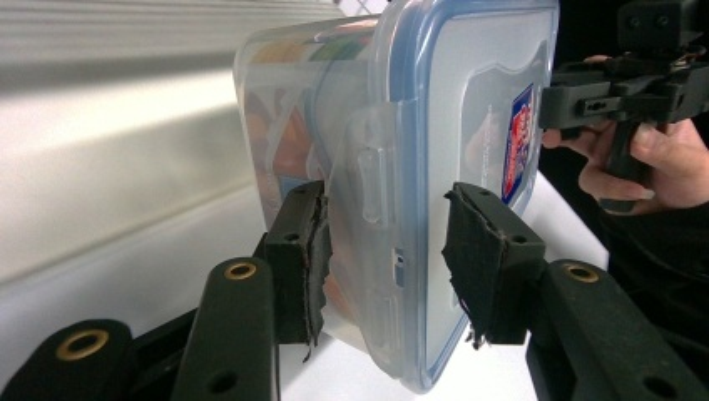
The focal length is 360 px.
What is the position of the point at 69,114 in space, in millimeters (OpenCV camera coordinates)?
(-132, -40, 166)

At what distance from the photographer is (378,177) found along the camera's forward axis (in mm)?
92

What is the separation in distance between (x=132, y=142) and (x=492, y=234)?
0.566 ft

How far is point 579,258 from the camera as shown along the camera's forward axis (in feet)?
1.33

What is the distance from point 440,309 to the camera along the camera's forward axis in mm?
129

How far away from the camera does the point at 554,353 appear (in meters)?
0.07

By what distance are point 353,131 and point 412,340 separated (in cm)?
6.4

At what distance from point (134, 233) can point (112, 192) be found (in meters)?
0.02

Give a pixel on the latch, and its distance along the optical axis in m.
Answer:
(373, 177), 0.093 m

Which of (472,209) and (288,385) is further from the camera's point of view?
(288,385)

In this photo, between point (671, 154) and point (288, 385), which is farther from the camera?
point (671, 154)

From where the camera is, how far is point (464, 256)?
0.09m

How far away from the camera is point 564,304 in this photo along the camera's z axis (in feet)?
0.20

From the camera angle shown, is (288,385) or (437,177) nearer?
(437,177)

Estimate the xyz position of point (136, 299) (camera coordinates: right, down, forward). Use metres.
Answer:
(-0.093, 0.042, 0.154)

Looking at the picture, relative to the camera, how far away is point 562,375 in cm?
6.4

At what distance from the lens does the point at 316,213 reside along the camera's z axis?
3.65 inches

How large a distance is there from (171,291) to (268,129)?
9.3 cm
